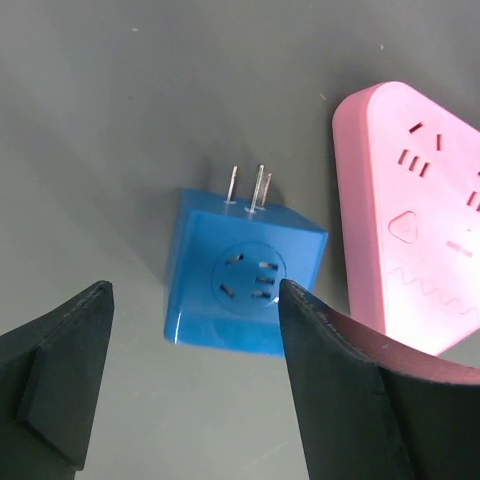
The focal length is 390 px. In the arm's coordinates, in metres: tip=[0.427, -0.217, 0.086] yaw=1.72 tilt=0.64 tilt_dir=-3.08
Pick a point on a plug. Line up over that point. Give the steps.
Plug: at (234, 245)
Where the gripper would land: (193, 284)
Error right in the picture ≈ 0.017 m
Error up in the picture ≈ 0.016 m
Picture right, in the arm's axes = (cos(yaw), sin(yaw)) = (cos(1.72), sin(1.72)) = (-0.149, 0.989)
Picture up, in the arm's axes = (-sin(yaw), cos(yaw)) = (-0.989, -0.149)
Move = error right * picture right + error up * picture up = 0.017 * (-0.149, 0.989) + 0.016 * (-0.989, -0.149) = (-0.018, 0.014) m
Target = tip + move = (0.427, -0.217) + (-0.018, 0.014) = (0.409, -0.203) m
Length of the move = sqrt((-0.018)^2 + 0.014^2) = 0.023 m
Lined up already (within 0.02 m)? 0.023 >= 0.02, so no
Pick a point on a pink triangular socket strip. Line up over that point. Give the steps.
Pink triangular socket strip: at (423, 177)
Where the gripper would land: (193, 284)
Error right in the picture ≈ 0.107 m
Error up in the picture ≈ 0.040 m
Picture right, in the arm's axes = (cos(yaw), sin(yaw)) = (cos(1.72), sin(1.72)) = (-0.149, 0.989)
Picture up, in the arm's axes = (-sin(yaw), cos(yaw)) = (-0.989, -0.149)
Move = error right * picture right + error up * picture up = 0.107 * (-0.149, 0.989) + 0.040 * (-0.989, -0.149) = (-0.056, 0.100) m
Target = tip + move = (0.427, -0.217) + (-0.056, 0.100) = (0.371, -0.117) m
Length of the move = sqrt((-0.056)^2 + 0.100^2) = 0.115 m
Lined up already (within 0.02 m)? 0.115 >= 0.02, so no
